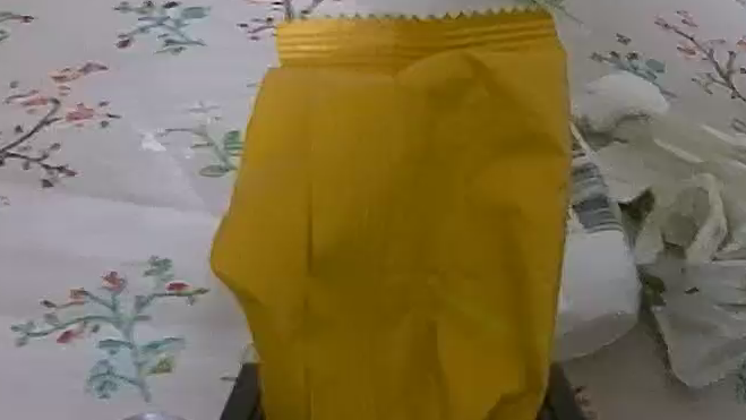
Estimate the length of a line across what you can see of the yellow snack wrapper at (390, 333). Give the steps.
True size ≈ 4.6 cm
Endpoints: (248, 331), (553, 336)
Size in pixels = √((553 - 248)² + (336 - 331)²) = 305 px
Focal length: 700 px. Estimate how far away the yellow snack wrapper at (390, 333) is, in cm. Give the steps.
Depth = focal length × true size / size in pixels = 700 × 4.6 / 305 = 10.6 cm
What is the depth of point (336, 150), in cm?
10.7
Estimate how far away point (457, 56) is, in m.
0.116
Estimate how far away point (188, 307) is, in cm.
19.6
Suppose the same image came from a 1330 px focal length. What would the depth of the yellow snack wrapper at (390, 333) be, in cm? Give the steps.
Depth = focal length × true size / size in pixels = 1330 × 4.6 / 305 = 20.1 cm
